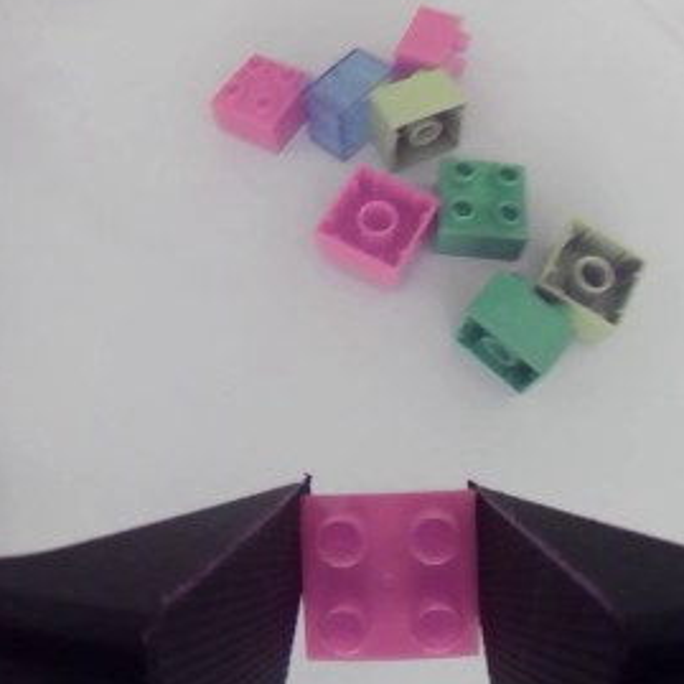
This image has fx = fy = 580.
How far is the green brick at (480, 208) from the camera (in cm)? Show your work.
Actual span ≈ 2.9 cm
Opposite edges: (442, 206), (526, 211)
Span in pixels = √((526 - 442)² + (211 - 206)²) = 84 px
Depth = focal length · actual span / span in pixels = 580 · 2.9 / 84 = 20.0 cm
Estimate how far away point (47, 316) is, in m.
0.201
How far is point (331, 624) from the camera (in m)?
0.090
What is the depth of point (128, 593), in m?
0.047
